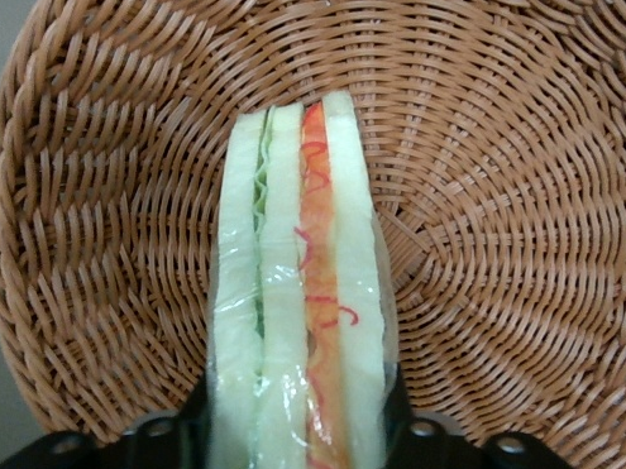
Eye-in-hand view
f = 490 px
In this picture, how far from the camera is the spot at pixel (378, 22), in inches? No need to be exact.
Roughly 8 inches.
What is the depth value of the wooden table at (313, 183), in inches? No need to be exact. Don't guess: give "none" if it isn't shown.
none
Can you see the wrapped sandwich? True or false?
True
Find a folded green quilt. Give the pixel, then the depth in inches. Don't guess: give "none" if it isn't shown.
none
